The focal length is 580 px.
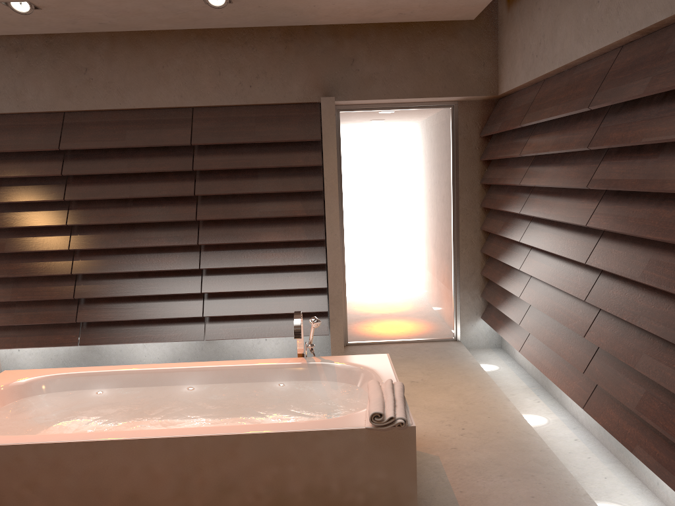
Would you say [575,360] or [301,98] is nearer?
[575,360]

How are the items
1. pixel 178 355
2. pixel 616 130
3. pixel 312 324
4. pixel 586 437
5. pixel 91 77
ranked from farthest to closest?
pixel 178 355 → pixel 91 77 → pixel 586 437 → pixel 312 324 → pixel 616 130

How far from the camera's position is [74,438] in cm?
218

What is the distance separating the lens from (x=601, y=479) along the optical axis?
9.30 feet

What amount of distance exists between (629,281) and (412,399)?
5.24ft

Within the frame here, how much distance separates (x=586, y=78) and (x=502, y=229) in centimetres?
148

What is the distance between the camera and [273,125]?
445 cm

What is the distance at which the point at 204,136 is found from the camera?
441cm

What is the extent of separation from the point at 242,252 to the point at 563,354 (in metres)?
2.46

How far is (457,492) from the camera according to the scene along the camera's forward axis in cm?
264

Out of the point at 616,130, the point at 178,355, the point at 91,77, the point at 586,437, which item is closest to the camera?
the point at 616,130

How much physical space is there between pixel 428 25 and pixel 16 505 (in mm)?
3934

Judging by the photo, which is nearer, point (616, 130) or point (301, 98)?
point (616, 130)

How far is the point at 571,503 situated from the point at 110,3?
3607 millimetres

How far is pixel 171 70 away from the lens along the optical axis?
439 cm

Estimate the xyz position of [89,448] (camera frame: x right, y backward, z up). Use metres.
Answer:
(-0.92, -2.16, -0.72)

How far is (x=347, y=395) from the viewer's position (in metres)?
2.73

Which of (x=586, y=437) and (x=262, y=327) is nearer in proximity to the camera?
(x=586, y=437)

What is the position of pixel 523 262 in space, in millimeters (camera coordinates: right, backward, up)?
(1240, -3905, -64)

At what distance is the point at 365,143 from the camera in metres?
4.77

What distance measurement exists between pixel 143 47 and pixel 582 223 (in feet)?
10.9

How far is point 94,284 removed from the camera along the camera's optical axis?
14.9 feet

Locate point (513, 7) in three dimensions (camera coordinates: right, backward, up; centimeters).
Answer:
(122, -405, 170)
